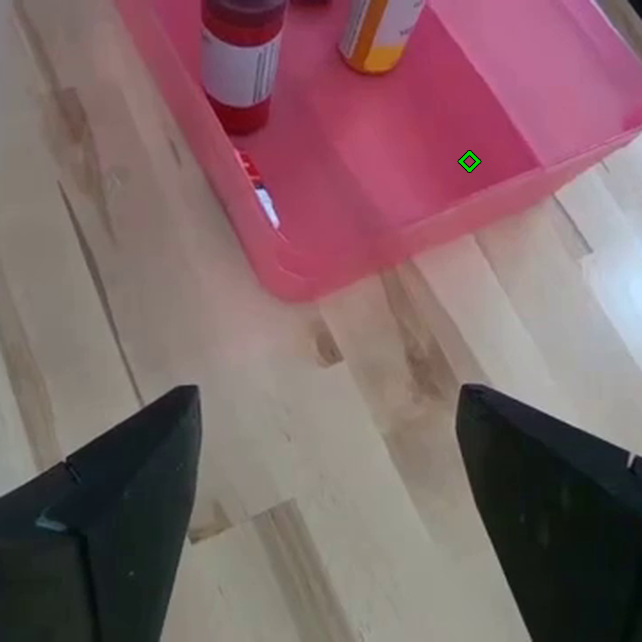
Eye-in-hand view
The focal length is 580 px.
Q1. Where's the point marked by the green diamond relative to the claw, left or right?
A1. right

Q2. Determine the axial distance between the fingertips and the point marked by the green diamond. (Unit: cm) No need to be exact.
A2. 21 cm

